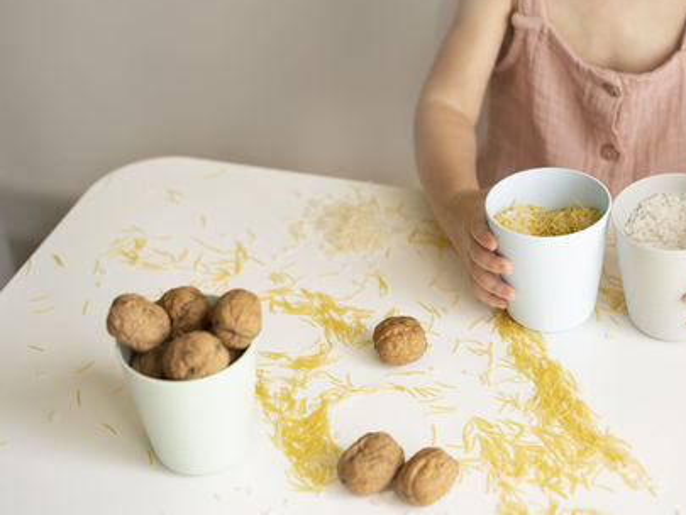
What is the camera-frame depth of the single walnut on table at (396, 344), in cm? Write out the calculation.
Opposite edges: (372, 341), (427, 341)
True size across the line of sight ≈ 5.4 cm
Size in pixels = 427 − 372 = 55 px
Focal length ≈ 840 px
Distance from the camera = focal length × true size ÷ size in pixels = 840 × 5.4 ÷ 55 = 82.5 cm
